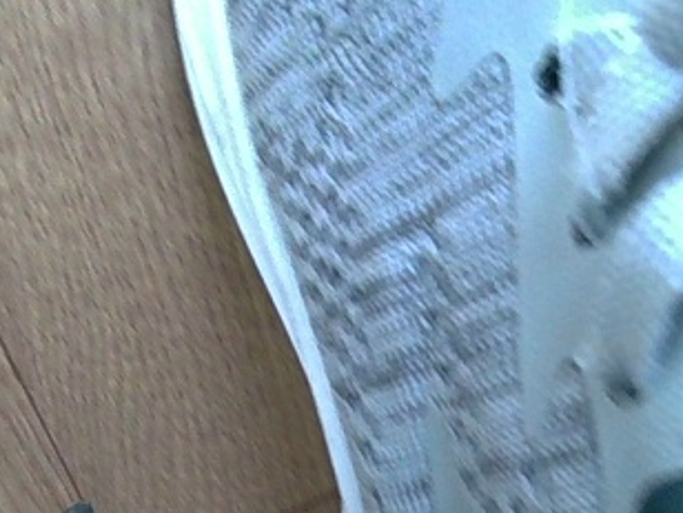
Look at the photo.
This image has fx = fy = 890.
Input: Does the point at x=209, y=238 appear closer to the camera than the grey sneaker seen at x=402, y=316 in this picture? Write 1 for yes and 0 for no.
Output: 0
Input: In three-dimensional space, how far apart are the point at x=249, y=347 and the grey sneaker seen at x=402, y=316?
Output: About 6.5 centimeters apart.
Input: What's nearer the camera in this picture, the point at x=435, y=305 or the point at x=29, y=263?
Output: That's the point at x=435, y=305.
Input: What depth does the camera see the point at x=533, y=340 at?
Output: The camera is 7.9 centimeters from the point at x=533, y=340.
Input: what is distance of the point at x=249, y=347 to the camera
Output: About 15.8 centimeters from the camera.
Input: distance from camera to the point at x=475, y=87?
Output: 8.6 centimeters or so.
